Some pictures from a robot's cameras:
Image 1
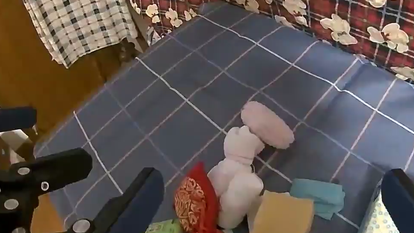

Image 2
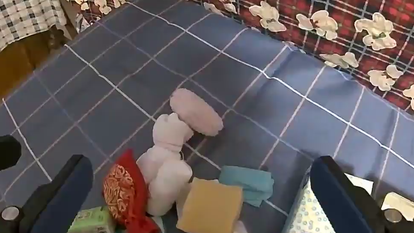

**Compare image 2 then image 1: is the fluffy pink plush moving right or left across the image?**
right

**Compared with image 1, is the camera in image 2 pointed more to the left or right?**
right

